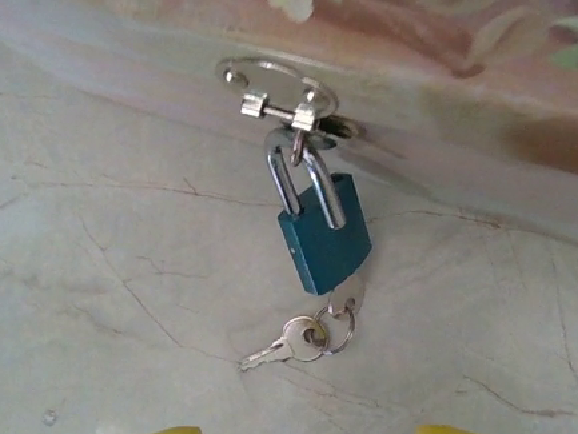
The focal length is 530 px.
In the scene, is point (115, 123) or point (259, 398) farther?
point (115, 123)

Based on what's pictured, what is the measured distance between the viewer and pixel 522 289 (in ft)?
0.479

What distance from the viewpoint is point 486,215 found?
151mm

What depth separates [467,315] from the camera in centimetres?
14.9

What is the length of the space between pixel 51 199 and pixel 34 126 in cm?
3.1

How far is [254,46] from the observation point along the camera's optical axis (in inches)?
3.37

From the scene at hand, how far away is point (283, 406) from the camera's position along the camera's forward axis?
158 mm

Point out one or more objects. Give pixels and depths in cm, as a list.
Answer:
- small silver key (279, 351): 16.2 cm
- small teal padlock (325, 247): 13.6 cm
- silver hasp (279, 99): 9.9 cm

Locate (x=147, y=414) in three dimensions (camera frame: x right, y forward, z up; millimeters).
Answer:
(-47, 170, -66)

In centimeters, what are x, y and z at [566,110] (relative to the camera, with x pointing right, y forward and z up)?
(3.8, 7.1, 1.4)

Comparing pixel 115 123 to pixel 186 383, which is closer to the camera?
pixel 186 383

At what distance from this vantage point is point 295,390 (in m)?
0.158

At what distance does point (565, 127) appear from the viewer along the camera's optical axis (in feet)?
0.241

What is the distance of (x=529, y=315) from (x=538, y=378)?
1.7cm

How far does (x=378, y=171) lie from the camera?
145 mm

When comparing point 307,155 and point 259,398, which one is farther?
point 259,398

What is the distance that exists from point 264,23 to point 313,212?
0.184 feet

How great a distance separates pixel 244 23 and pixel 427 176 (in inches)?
2.47
